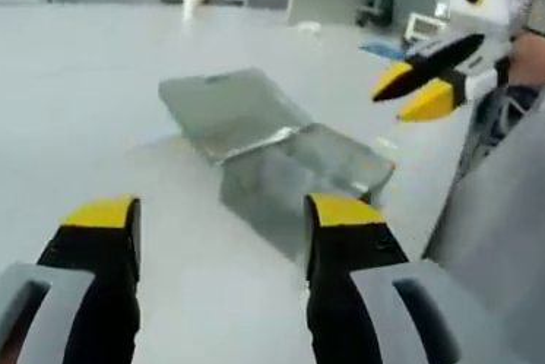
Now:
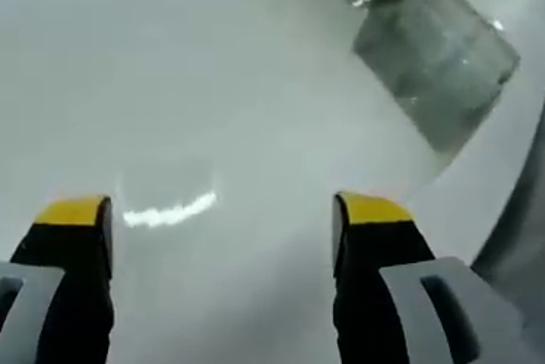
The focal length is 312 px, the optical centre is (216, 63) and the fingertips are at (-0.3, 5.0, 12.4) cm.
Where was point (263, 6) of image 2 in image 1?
[144, 169]
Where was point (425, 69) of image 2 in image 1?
[292, 203]
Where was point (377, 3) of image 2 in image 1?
[240, 157]
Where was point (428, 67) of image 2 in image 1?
[294, 202]
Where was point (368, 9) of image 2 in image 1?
[225, 167]
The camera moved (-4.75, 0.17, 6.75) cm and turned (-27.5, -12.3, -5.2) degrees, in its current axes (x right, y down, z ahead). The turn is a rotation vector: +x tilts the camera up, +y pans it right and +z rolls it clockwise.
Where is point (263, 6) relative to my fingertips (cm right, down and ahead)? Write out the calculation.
Match in image 1: (144, 169)
Lens distortion: too large to triangulate
Depth ≈ 25.8 cm
Right of the camera = (x - centre x) · depth / focal length = (263 - 216) · 25.8 / 312 = 3.9 cm
Down from the camera = (y - centre y) · depth / focal length = (6 - 63) · 25.8 / 312 = -4.7 cm
From the fingertips = (right, down, depth) - fingertips = (3.9, -4.7, 25.8) - (-0.3, 5.0, 12.4) = (4.2, -9.7, 13.4) cm
Would the fingertips close on that exact spot? no
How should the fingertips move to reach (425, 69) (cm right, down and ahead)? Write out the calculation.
Match in image 1: (292, 203)
Lens distortion: too large to triangulate
Depth ≈ 21.8 cm
Right of the camera ≈ 17.5 cm
Down from the camera ≈ 0.5 cm
From the fingertips = (right, down, depth) - fingertips = (17.5, 0.5, 21.8) - (-0.3, 5.0, 12.4) = (17.8, -4.5, 9.4) cm
Would the fingertips close on that exact spot? no
